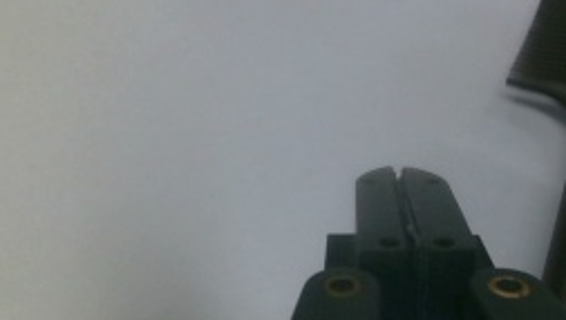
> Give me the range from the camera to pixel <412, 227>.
7.8 cm.
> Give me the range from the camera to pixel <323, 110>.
18.4 cm.
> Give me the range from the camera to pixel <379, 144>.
16.9 cm.
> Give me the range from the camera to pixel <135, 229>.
18.7 cm.
